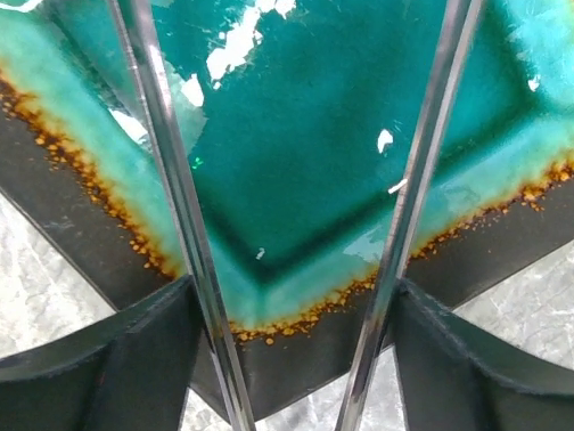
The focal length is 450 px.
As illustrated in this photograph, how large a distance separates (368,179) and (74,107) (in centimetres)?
10.2

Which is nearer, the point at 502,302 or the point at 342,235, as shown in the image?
the point at 342,235

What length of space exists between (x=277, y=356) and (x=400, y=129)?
0.098 metres

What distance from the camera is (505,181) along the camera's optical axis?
0.506 ft

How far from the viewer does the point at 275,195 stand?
16.5 cm

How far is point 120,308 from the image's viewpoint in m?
0.161

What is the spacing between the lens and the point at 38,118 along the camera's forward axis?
149mm

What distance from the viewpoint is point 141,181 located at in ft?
0.523

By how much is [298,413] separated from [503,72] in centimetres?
17.2

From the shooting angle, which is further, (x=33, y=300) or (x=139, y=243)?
(x=33, y=300)

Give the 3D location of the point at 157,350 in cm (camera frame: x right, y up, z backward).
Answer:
(-3.1, -3.2, -10.7)

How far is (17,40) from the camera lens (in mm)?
145

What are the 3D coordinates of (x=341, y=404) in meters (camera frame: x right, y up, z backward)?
(0.026, -0.091, -0.210)

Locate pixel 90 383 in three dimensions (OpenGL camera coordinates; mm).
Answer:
(-33, -29, -76)

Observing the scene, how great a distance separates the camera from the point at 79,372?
2.89 inches

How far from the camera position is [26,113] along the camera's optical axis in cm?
14.8

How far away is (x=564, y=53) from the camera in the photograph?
141 mm

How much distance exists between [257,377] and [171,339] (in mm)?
69

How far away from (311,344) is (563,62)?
13.3cm

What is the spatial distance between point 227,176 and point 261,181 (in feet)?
0.041

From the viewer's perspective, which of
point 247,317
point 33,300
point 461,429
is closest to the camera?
point 461,429

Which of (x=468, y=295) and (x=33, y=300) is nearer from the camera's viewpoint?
(x=468, y=295)

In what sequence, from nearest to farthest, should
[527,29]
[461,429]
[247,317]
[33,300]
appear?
[461,429]
[527,29]
[247,317]
[33,300]
